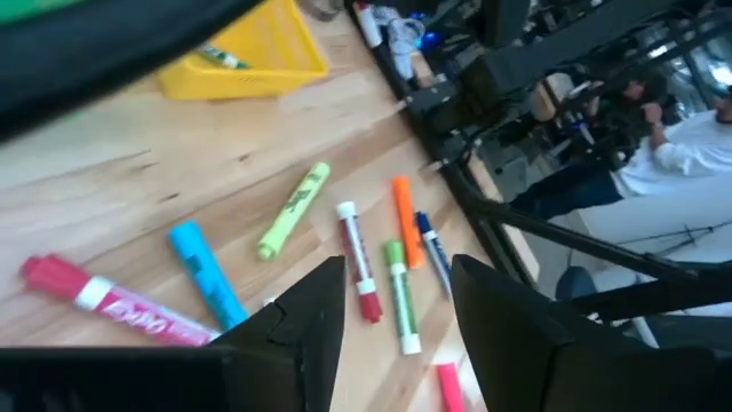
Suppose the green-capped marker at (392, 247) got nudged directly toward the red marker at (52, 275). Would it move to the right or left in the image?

Left

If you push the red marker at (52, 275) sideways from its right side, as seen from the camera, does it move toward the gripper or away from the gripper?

Away from the gripper

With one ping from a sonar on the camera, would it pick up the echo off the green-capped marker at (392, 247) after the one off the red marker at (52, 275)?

Yes

